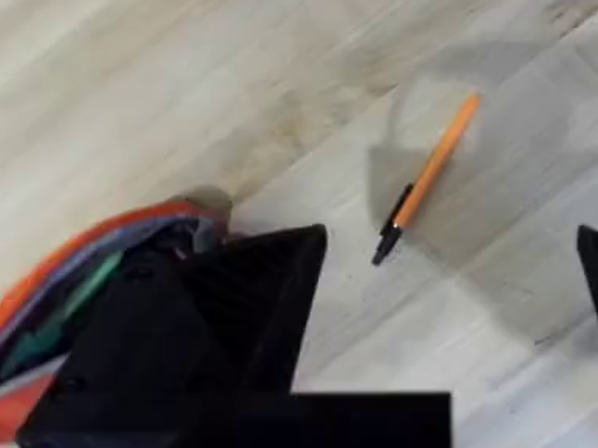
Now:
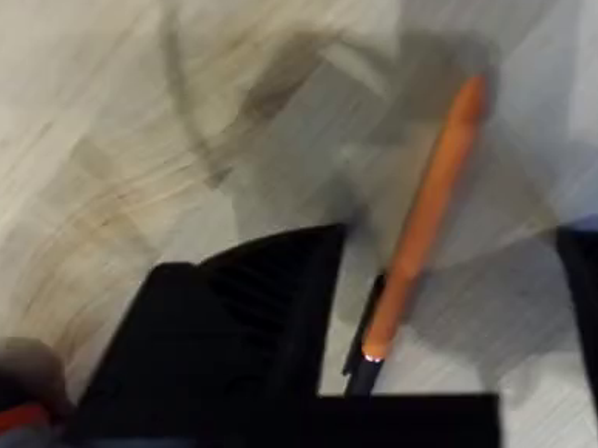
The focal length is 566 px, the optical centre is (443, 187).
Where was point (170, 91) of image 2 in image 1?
[338, 77]
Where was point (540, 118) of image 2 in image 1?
[501, 121]
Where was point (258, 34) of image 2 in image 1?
[385, 60]
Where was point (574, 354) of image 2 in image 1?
[501, 251]
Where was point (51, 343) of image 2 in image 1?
[232, 194]
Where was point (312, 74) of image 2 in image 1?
[404, 83]
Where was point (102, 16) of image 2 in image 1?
[320, 40]
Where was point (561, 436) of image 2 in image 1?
[488, 303]
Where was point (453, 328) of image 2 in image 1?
[441, 223]
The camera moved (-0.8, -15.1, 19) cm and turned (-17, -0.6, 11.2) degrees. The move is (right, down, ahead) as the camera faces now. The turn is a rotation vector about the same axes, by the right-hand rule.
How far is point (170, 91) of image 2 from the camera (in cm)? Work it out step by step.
Same point in image 1: (338, 77)
Lens distortion: small
Without the rotation = (338, 77) rotated by (17, 0.6, -11.2) degrees = (295, -87)
Disparity in y = -87 − 91 = -178 px
Pixels from centre = -87 − 187 = -274 px
Depth = (focal length × move down − pixels from centre × move ahead) ÷ disparity = (566 × (-15.1) − (-274) × 19) ÷ (-178) = (-8546.6 − (-5206)) ÷ (-178) = -3340.6 ÷ (-178) = 18.8 cm
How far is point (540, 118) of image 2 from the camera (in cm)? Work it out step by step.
Same point in image 1: (501, 121)
Lens distortion: small
Without the rotation = (501, 121) rotated by (17, 0.6, -11.2) degrees = (480, -72)
Disparity in y = -72 − 118 = -190 px
Pixels from centre = -72 − 187 = -259 px
Depth = (focal length × move down − pixels from centre × move ahead) ÷ disparity = (566 × (-15.1) − (-259) × 19) ÷ (-190) = (-8546.6 − (-4921)) ÷ (-190) = -3625.6 ÷ (-190) = 19.1 cm
